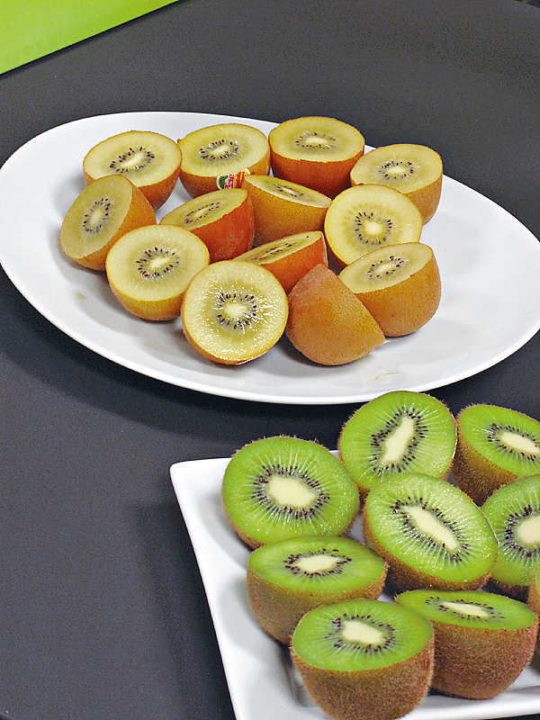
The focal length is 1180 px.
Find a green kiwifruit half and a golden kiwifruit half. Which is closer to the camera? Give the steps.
Green kiwifruit half: pixel (287, 490), depth ≈ 46.7 cm
Golden kiwifruit half: pixel (234, 311), depth ≈ 57.2 cm
Compare the depths: 46.7 < 57.2
Closer to the camera: green kiwifruit half
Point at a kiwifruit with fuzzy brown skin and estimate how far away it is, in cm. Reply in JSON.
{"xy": [308, 578], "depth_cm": 41.5}
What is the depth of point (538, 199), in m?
0.779
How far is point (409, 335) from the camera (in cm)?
60.5
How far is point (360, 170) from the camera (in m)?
0.712
